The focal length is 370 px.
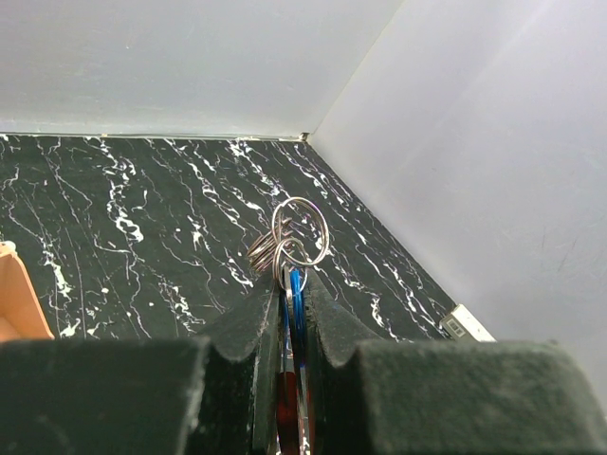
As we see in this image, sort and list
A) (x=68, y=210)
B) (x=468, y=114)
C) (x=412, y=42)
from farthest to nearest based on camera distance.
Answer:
(x=412, y=42) → (x=468, y=114) → (x=68, y=210)

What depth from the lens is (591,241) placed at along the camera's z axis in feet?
2.100

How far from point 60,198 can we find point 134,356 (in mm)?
488

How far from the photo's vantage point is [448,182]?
0.780 m

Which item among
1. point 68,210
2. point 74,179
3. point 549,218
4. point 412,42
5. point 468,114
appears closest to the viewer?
point 68,210

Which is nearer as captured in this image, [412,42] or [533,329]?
[533,329]

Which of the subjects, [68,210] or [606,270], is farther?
[606,270]

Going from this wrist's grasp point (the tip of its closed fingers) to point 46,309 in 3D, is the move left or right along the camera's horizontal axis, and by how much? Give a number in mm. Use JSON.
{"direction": "left", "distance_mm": 232}

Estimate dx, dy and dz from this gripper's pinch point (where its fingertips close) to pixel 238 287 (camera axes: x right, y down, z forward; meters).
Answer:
(-0.074, 0.056, 0.337)

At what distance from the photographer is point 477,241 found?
0.759 m

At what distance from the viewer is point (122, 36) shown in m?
0.499

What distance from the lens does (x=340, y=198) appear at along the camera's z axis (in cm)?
81.2

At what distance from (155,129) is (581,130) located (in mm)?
726

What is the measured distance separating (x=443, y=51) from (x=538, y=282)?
1.619ft

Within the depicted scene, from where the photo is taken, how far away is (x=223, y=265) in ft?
1.638

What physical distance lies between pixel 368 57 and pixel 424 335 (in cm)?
62.2

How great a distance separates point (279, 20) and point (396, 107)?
1.080ft

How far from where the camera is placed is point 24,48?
1.434ft

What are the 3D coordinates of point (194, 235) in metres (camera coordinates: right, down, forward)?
(-0.140, 0.008, 0.511)

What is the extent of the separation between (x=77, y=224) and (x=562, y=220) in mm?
770

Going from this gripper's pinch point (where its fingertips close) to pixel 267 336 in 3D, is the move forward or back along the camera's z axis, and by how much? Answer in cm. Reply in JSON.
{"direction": "back", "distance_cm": 6.7}

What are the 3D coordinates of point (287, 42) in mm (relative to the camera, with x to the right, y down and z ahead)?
(-16, -351, 691)

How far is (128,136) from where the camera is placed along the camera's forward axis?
0.583 m

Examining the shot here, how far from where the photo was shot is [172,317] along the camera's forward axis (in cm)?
40.7

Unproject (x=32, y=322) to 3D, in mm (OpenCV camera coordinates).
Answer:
(-211, 74, 294)

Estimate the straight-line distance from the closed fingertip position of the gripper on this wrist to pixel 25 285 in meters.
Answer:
0.242

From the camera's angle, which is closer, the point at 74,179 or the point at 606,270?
the point at 74,179
